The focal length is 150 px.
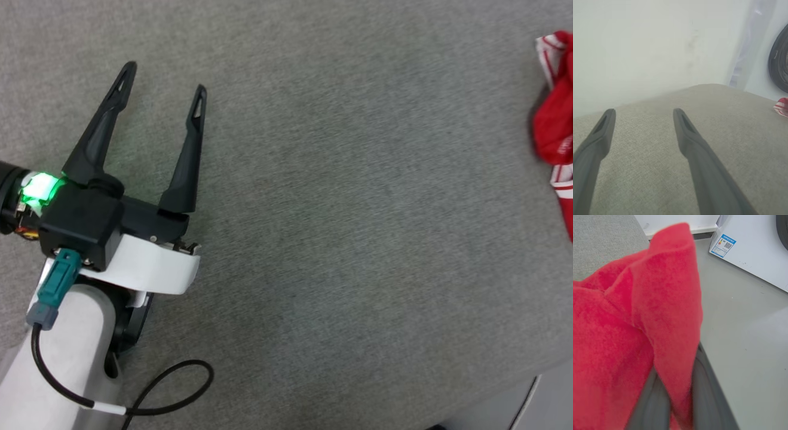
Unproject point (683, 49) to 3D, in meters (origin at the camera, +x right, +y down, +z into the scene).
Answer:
(0.009, -0.237, 0.601)

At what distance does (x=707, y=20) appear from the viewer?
64.7 centimetres

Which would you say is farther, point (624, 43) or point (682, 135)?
point (624, 43)

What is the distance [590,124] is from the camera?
22.7 cm

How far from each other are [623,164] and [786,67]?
3.259ft

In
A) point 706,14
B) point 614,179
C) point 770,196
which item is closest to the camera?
point 614,179

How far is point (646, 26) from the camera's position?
1.440 feet

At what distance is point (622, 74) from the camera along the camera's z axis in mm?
434

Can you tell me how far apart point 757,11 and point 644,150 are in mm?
919

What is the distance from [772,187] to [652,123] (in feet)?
0.57

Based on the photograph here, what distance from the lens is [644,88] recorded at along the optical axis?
1.724 feet

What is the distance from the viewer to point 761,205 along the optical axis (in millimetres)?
161

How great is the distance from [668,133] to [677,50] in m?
0.43

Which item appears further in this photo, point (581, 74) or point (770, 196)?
point (581, 74)

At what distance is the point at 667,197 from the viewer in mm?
143

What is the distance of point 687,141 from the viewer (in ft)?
0.27

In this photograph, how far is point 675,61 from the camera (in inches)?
23.41

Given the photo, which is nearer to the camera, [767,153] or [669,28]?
[767,153]

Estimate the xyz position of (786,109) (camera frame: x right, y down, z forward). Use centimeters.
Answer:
(22.7, 0.3, 36.6)

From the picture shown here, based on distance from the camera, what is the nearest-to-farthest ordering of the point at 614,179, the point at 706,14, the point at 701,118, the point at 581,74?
the point at 614,179
the point at 701,118
the point at 581,74
the point at 706,14

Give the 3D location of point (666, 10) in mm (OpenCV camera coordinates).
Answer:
(-45, -322, 474)

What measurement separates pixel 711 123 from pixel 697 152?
8.46 inches
